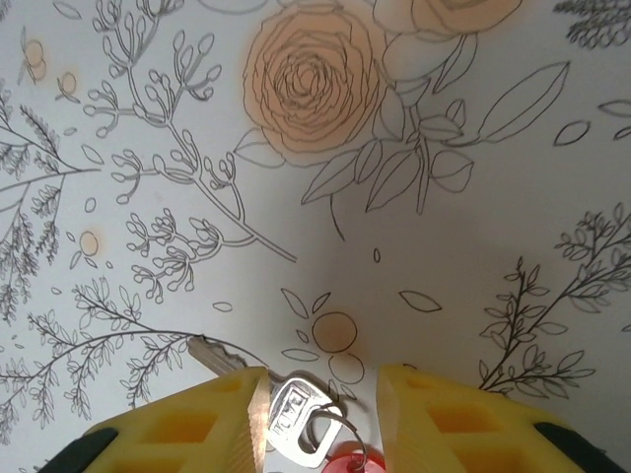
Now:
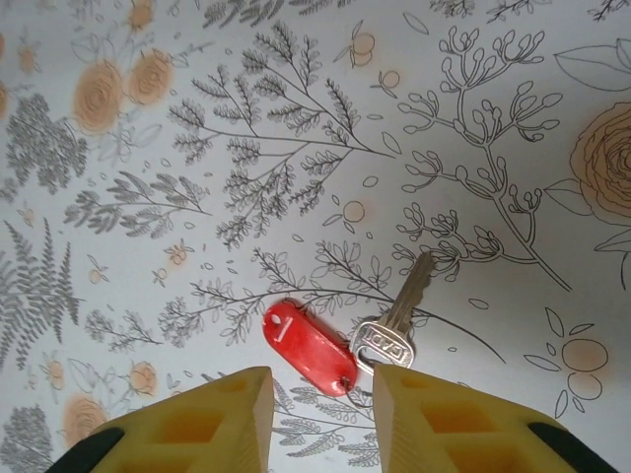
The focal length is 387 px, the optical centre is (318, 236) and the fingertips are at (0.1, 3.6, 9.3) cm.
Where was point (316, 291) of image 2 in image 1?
[89, 342]
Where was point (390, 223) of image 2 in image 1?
[121, 244]
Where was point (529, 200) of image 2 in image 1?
[225, 169]
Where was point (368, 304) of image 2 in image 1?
[134, 342]
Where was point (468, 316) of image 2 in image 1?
[219, 324]
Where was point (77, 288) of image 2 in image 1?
out of view
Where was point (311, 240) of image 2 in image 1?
[67, 289]
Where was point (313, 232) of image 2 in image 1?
[65, 279]
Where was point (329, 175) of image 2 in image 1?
[57, 212]
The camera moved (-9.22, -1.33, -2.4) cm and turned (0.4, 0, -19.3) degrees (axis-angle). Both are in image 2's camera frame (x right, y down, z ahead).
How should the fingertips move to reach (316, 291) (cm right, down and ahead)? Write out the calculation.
Match in image 1: (89, 342)
Lens distortion: small
Without the rotation = (89, 342) rotated by (-0.4, 0, 19.3) degrees = (66, 263)
Disparity in x = 66 - 316 = -250 px
Pixels from centre = 66 - 318 = -252 px
Depth = (focal length · move right - pixels from centre · move ahead) / disparity = (387 · (-9.22) - (-252) · (-2.4)) / (-250) = (-3568.14 - 604.8) / (-250) = -4172.94 / (-250) = 16.7 cm
Right of the camera = (x - centre x) · depth / focal length = (316 - 318) · 16.7 / 387 = -0.1 cm
Down from the camera = (y - centre y) · depth / focal length = (291 - 236) · 16.7 / 387 = 2.4 cm
From the fingertips = (right, down, depth) - fingertips = (-0.1, 2.4, 16.7) - (0.1, 3.6, 9.3) = (-0.2, -1.2, 7.4) cm
Between the fingers? no
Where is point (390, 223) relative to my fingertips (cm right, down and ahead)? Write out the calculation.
Match in image 1: (121, 244)
Lens distortion: small
Without the rotation = (121, 244) rotated by (-0.4, 0, 19.3) degrees = (129, 181)
Disparity in x = 129 - 390 = -261 px
Pixels from centre = 129 - 318 = -189 px
Depth = (focal length · move right - pixels from centre · move ahead) / disparity = (387 · (-9.22) - (-189) · (-2.4)) / (-261) = (-3568.14 - 453.6) / (-261) = -4021.74 / (-261) = 15.4 cm
Right of the camera = (x - centre x) · depth / focal length = (390 - 318) · 15.4 / 387 = 2.9 cm
Down from the camera = (y - centre y) · depth / focal length = (223 - 236) · 15.4 / 387 = -0.5 cm
From the fingertips = (right, down, depth) - fingertips = (2.9, -0.5, 15.4) - (0.1, 3.6, 9.3) = (2.8, -4.1, 6.1) cm
Between the fingers? no
